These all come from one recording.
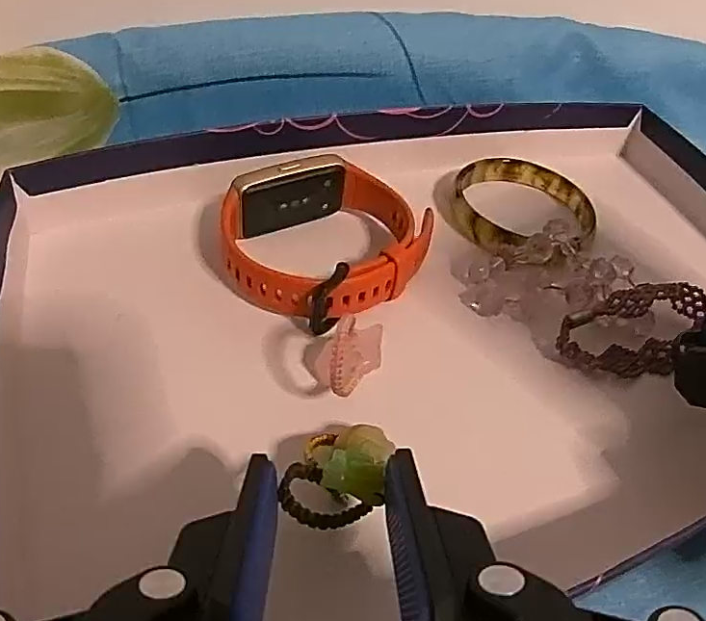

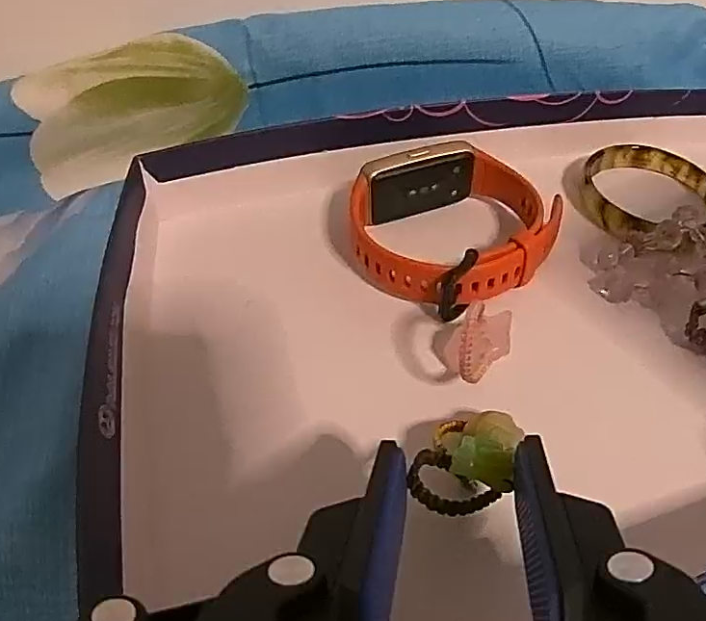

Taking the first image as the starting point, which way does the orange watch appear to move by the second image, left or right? right
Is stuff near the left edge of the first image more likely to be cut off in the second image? no
